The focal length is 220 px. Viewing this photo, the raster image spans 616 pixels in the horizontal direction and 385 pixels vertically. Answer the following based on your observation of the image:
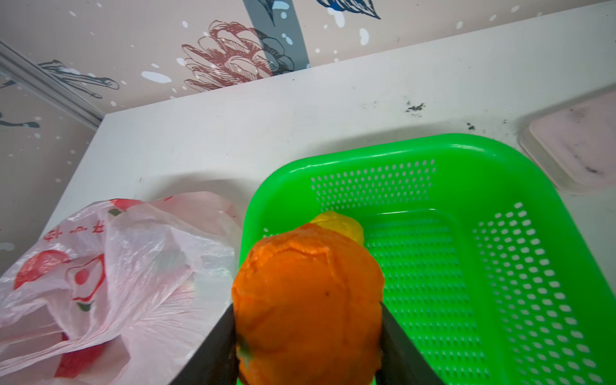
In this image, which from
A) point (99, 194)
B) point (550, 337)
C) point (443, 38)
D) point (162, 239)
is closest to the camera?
point (550, 337)

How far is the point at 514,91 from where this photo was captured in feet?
1.01

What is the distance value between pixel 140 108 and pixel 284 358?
705mm

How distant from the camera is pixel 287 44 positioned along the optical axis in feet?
1.42

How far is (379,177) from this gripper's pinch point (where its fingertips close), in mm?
177

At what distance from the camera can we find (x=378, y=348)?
76mm

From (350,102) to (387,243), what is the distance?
0.24 meters

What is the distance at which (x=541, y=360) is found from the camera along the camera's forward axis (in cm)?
16.8

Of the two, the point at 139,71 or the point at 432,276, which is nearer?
the point at 432,276

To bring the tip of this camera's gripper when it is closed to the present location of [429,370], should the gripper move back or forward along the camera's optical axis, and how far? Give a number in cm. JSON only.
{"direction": "back", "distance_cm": 3.4}

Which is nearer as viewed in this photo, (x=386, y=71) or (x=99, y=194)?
(x=386, y=71)

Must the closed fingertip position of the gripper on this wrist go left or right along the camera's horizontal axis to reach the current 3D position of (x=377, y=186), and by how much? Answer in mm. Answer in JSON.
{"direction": "right", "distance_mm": 83}

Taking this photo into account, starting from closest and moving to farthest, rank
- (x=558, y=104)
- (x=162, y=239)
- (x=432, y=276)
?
(x=162, y=239), (x=432, y=276), (x=558, y=104)

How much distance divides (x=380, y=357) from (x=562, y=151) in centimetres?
31.0

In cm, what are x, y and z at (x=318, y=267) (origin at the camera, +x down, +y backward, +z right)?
(2.6, -7.8, 0.4)

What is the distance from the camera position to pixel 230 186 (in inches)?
15.02

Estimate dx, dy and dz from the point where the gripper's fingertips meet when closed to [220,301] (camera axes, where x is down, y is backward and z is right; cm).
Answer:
(6.8, -14.8, -9.6)

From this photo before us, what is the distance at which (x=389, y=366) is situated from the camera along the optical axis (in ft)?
0.24

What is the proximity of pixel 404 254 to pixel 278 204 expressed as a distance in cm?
16.1

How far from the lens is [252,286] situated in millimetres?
80

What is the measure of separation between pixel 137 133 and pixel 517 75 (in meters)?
0.75

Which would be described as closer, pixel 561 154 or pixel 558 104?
pixel 561 154

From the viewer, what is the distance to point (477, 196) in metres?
0.22

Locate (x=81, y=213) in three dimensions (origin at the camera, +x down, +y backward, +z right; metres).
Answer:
(0.028, -0.270, -0.284)

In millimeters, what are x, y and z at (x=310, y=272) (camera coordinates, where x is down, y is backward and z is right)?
(28, -78, 1)

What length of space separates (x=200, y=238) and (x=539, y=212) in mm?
303

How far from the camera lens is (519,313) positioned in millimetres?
186
